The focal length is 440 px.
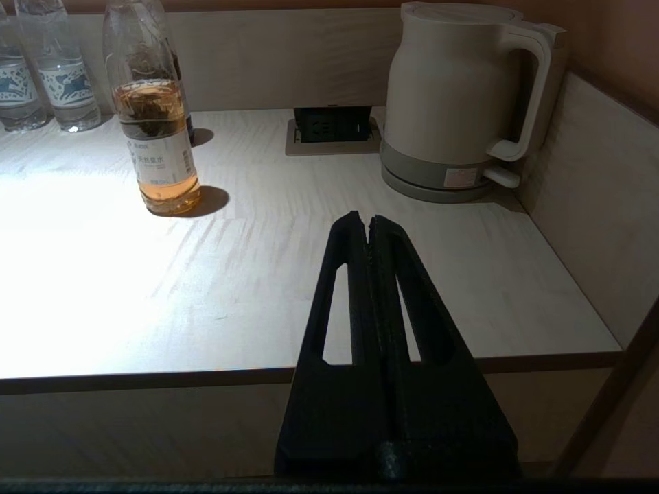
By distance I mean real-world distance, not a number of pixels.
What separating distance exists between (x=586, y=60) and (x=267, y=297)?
35.4cm

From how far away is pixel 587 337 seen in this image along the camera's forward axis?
1.128 feet

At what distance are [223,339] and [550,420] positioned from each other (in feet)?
0.93

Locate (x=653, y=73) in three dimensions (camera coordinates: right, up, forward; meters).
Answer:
(0.235, 0.126, 0.317)

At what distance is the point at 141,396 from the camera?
0.33 metres

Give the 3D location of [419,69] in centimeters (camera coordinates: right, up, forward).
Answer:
(8.9, 17.6, 44.0)

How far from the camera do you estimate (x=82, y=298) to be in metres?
0.39

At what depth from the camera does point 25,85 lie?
663 millimetres

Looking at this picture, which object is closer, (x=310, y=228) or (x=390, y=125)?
(x=310, y=228)

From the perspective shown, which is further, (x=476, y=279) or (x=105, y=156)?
(x=105, y=156)

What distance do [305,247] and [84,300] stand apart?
0.663 feet

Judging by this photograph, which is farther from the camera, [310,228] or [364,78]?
[364,78]

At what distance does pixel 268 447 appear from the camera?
377 mm

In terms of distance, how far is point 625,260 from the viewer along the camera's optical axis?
33.2 centimetres

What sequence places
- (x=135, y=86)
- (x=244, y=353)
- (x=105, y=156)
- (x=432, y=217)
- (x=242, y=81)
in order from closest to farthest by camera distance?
1. (x=244, y=353)
2. (x=135, y=86)
3. (x=432, y=217)
4. (x=105, y=156)
5. (x=242, y=81)

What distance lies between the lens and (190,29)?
663mm

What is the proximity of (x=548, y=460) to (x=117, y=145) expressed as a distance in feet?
2.15

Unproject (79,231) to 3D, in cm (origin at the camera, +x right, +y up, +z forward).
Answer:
(-26.3, 1.6, 47.2)

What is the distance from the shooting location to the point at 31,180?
564mm

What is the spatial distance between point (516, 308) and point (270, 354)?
0.21m

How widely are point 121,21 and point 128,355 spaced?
28.4 cm

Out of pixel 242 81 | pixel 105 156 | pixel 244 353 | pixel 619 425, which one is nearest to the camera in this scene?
pixel 244 353

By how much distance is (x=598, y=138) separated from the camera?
0.35 meters
